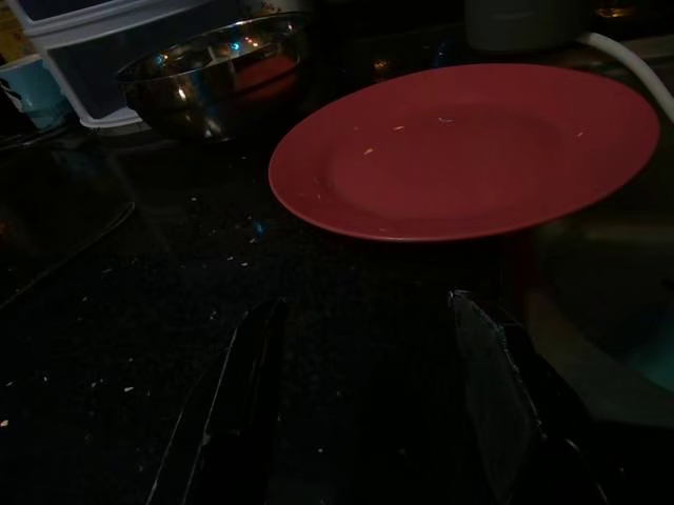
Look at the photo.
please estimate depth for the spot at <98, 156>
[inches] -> 17.4 in
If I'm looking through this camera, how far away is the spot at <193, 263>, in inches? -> 9.1 in
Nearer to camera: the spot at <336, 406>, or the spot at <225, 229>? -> The spot at <336, 406>
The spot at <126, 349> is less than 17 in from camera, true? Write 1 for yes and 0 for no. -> 1
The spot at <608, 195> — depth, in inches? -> 6.8 in
